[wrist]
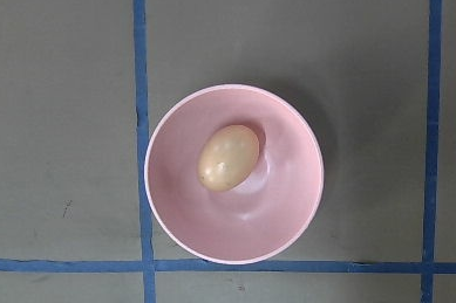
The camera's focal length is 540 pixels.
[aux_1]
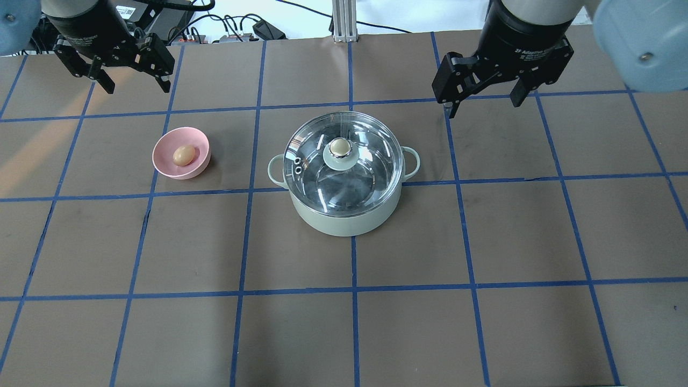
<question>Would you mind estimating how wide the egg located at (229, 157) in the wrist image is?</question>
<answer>5.8 cm</answer>
